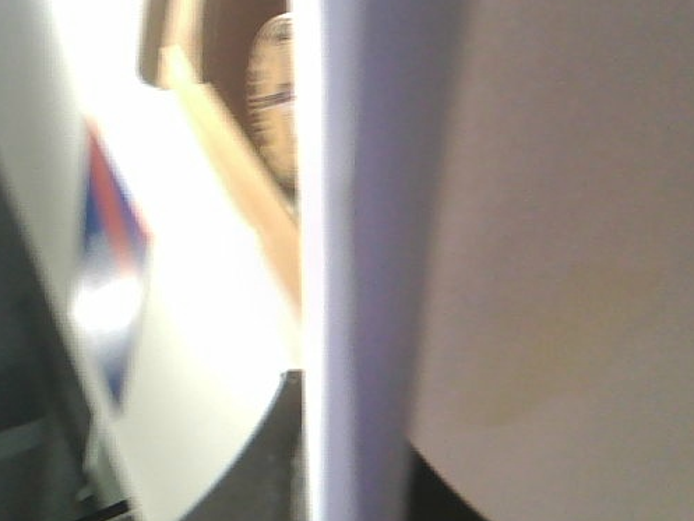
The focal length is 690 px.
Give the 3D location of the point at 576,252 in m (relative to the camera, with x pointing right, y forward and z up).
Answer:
(0.077, 0.235, 0.003)

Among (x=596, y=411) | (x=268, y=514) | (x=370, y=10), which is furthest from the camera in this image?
(x=596, y=411)

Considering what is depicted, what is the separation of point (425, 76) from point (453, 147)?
0.04m

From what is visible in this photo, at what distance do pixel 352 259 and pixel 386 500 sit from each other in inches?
2.50

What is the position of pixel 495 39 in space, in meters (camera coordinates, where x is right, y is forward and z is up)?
(0.046, 0.216, 0.069)

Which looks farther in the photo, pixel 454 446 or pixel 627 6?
pixel 454 446

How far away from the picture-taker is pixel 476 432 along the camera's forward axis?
0.886ft

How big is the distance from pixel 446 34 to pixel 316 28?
130 millimetres

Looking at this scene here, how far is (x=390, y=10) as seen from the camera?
11.3 cm

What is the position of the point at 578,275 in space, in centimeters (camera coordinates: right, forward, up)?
(7.8, 23.7, -0.5)

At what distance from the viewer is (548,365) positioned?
10.00 inches

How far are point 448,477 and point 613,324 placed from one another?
0.12 m

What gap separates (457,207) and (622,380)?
3.26 inches

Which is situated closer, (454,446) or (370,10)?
(370,10)

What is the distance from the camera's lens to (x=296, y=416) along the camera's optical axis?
0.10 meters

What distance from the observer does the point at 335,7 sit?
11.6 centimetres

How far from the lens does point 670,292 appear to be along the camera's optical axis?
22.4 cm

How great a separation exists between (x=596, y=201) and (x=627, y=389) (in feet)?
0.22

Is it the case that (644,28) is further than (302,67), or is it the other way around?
(644,28)

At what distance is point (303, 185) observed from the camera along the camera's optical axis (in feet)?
0.28

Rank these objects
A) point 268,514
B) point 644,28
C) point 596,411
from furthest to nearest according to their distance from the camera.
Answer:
point 596,411 → point 644,28 → point 268,514

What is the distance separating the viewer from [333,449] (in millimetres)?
105

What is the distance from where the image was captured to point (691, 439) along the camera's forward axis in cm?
23.8
